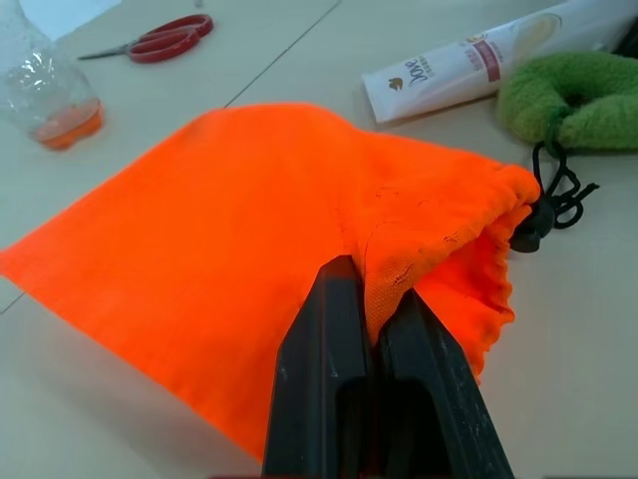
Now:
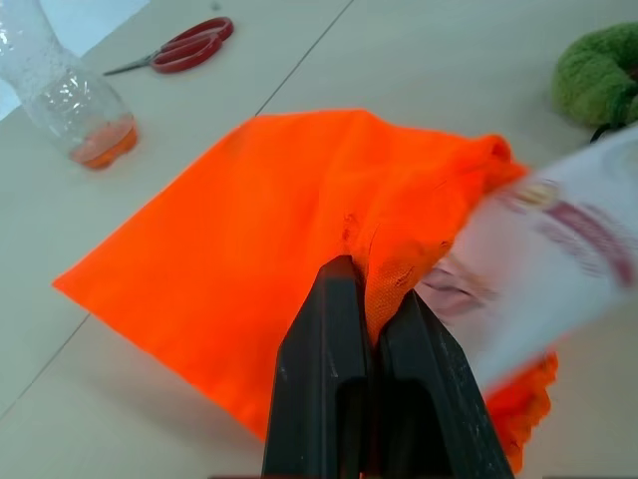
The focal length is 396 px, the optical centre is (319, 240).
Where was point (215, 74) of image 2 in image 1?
[189, 68]
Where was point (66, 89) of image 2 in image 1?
[28, 64]
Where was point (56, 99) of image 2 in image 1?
[16, 73]
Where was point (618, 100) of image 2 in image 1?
[551, 120]
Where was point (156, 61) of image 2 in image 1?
[132, 50]
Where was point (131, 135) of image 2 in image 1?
[95, 119]
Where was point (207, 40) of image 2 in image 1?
[185, 34]
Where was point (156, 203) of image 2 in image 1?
[106, 183]
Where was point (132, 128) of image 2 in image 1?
[96, 112]
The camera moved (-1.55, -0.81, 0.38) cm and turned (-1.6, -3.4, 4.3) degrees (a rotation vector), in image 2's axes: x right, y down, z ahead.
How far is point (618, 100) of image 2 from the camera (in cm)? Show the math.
Same point in image 1: (551, 120)
Lens distortion: small
Without the rotation = (551, 120) rotated by (1.6, 3.4, -4.3) degrees = (575, 84)
Shift in x = 575 - 618 = -43 px
Pixels from centre = 575 - 319 = 256 px
Depth = (focal length · move right - pixels from centre · move ahead) / shift = (396 · (-1.55) - 256 · 0.38) / (-43) = (-613.8 - 97.28) / (-43) = -711.08 / (-43) = 16.5 cm
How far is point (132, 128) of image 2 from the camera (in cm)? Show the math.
Same point in image 1: (96, 112)
Lens distortion: small
Without the rotation = (96, 112) rotated by (1.6, 3.4, -4.3) degrees = (115, 120)
Shift in x = 115 - 132 = -17 px
Pixels from centre = 115 - 319 = -204 px
Depth = (focal length · move right - pixels from centre · move ahead) / shift = (396 · (-1.55) - (-204) · 0.38) / (-17) = (-613.8 - (-77.52)) / (-17) = -536.28 / (-17) = 31.5 cm
